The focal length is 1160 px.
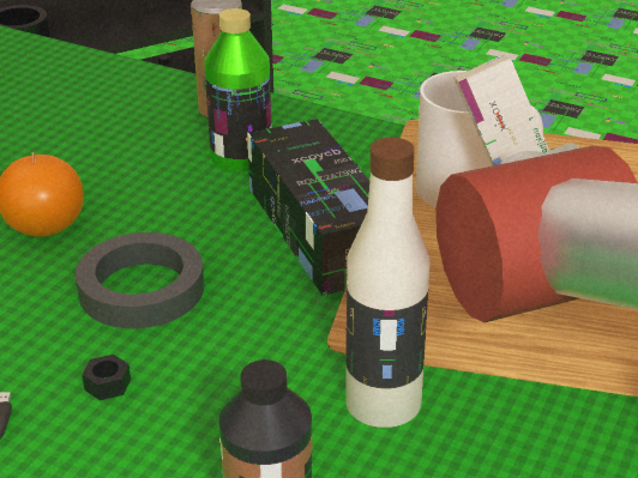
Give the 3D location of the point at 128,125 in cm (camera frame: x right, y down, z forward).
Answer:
(-20.8, -12.5, 127.8)

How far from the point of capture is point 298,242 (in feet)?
3.456

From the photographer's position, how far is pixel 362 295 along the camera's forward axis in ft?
2.702

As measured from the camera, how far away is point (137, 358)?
3.140 feet

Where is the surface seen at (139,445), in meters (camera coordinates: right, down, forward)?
(-0.134, 0.155, 0.876)

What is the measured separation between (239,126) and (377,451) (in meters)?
0.423

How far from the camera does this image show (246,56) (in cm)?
113.5

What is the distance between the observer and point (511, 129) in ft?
3.212

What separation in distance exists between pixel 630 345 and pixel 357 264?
0.286m

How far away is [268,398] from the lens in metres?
0.744

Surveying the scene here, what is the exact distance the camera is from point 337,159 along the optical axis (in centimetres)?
108.5

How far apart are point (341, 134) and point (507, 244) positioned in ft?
1.738

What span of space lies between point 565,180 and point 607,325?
0.821ft

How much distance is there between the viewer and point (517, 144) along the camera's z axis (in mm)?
982

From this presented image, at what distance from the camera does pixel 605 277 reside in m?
0.715

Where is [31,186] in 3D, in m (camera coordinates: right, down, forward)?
(-0.259, -0.048, 1.056)
